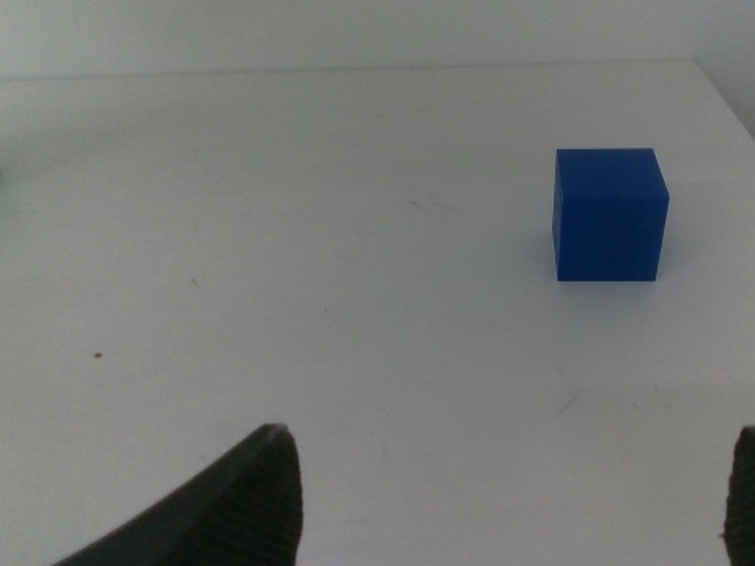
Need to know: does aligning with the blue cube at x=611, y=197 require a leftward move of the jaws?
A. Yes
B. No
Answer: B.
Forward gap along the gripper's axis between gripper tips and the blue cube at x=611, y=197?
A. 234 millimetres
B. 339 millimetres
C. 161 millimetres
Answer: A.
